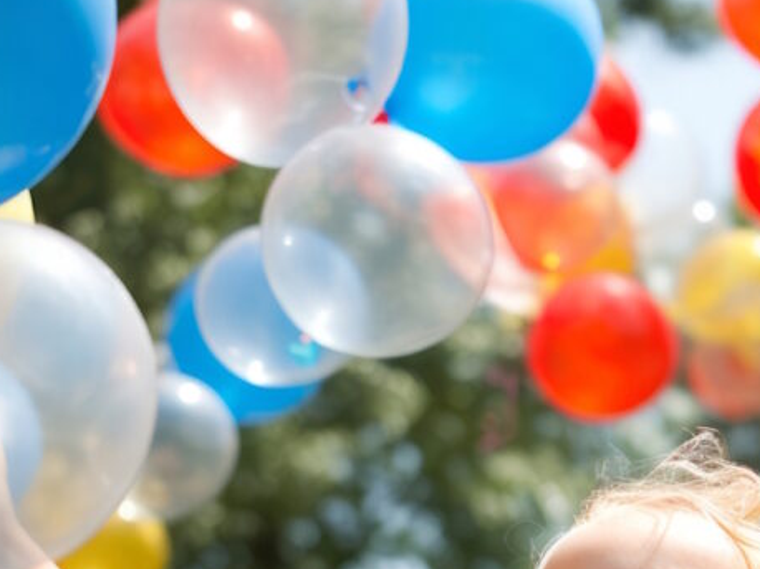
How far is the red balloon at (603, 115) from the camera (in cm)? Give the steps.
Opposite edges: (608, 56), (616, 172)
Real span: about 32.5 cm
Apparent span = sqrt((616 - 608)^2 + (172 - 56)^2) = 116 px
Focal length: about 1830 px
Depth = focal length * real span / apparent span = 1830 * 32.5 / 116 = 512.7 cm
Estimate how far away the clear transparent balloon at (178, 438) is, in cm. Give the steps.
Opposite edges: (198, 381), (165, 521)
Real span: about 35.4 cm
Apparent span = sqrt((198 - 165)^2 + (521 - 381)^2) = 144 px
Depth = focal length * real span / apparent span = 1830 * 35.4 / 144 = 449.9 cm
